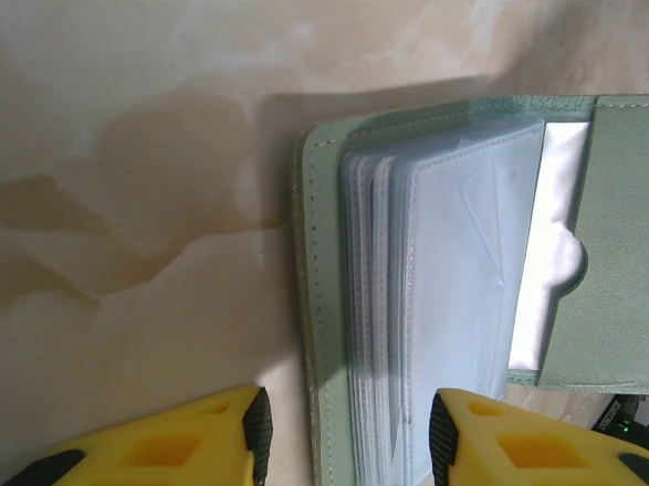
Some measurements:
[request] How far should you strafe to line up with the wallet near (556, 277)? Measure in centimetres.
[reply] right: 6.2
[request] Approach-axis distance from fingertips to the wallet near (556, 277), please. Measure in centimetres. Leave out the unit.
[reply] 4.4
